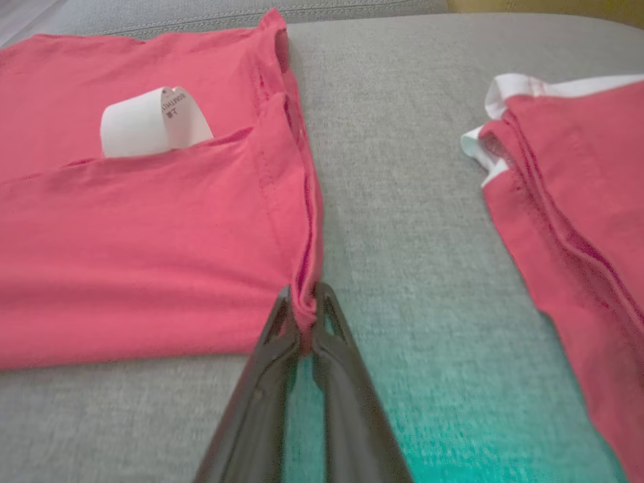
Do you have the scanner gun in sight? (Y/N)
N

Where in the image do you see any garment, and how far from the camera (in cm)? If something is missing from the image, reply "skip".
74,268, 10 cm

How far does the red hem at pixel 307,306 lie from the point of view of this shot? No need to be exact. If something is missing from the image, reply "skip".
approximately 9 cm

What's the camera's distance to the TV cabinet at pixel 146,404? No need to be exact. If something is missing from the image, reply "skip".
skip

